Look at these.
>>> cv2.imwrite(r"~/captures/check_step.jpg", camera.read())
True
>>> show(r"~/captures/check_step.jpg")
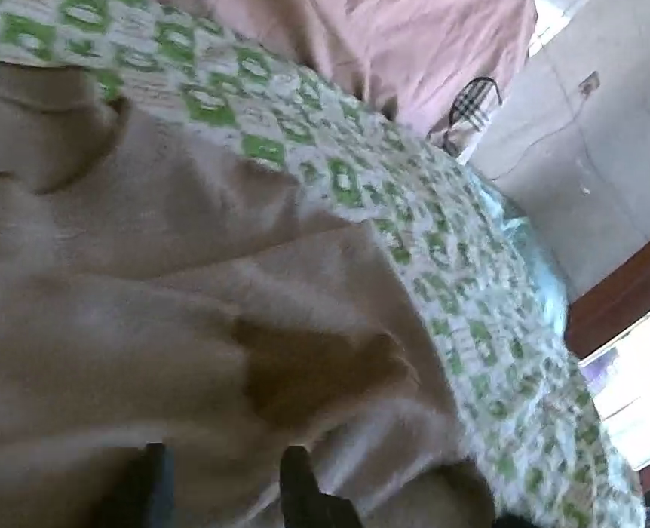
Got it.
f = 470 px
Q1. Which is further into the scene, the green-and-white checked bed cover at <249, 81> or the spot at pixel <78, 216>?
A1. My answer is the green-and-white checked bed cover at <249, 81>.

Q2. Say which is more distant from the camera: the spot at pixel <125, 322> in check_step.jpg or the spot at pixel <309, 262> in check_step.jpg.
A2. I'd go with the spot at pixel <309, 262> in check_step.jpg.

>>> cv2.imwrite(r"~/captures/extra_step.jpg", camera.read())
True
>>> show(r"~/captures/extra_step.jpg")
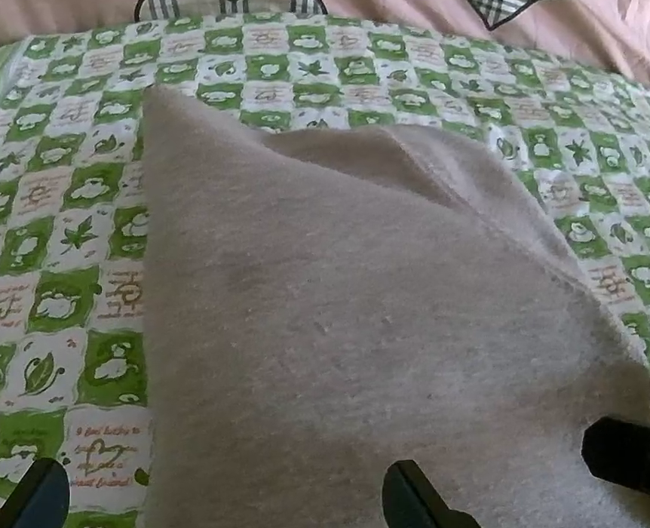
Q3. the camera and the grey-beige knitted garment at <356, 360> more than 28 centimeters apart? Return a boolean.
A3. False

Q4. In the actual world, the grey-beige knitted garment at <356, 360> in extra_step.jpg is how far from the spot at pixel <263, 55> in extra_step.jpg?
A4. About 34.9 centimeters, straight-line.

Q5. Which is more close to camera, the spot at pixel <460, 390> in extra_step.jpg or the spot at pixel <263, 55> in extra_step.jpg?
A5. The spot at pixel <460, 390> in extra_step.jpg is nearer the lens.

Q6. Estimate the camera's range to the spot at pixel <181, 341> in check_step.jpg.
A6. The depth is 17.6 centimeters.

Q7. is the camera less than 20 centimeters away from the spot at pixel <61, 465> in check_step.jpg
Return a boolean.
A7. True

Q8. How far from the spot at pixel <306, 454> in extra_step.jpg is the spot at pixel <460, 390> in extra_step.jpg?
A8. Estimated: 6.2 centimeters.

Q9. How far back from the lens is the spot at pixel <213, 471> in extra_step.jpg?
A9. 12.8 centimeters, roughly.

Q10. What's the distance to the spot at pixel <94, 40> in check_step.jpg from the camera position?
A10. Roughly 27.0 centimeters from the viewpoint.

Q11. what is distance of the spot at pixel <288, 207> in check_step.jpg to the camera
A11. Looks like 28.2 centimeters.

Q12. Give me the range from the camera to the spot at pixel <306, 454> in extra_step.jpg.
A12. It's roughly 13.2 centimeters from the lens.

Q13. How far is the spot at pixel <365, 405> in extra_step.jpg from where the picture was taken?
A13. Close to 14.5 centimeters.

